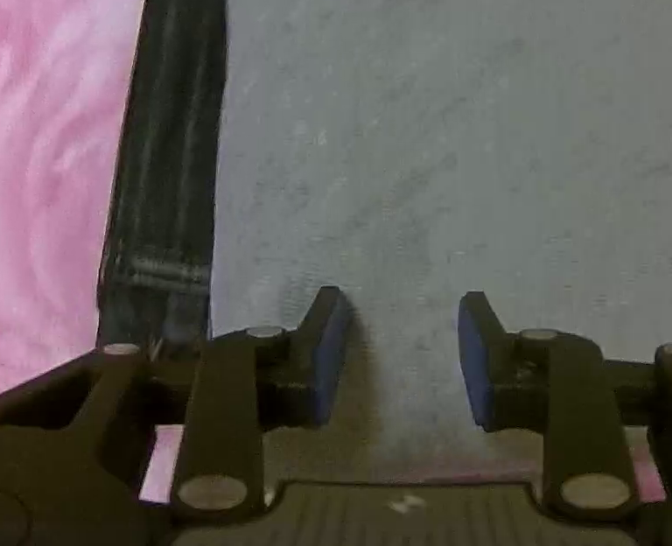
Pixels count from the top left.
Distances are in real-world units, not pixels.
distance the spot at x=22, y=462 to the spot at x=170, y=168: 17.0 centimetres
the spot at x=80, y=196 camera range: 24.9 centimetres
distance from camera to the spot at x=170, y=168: 22.7 centimetres
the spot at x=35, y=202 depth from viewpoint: 24.6 centimetres
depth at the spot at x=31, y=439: 7.3 centimetres
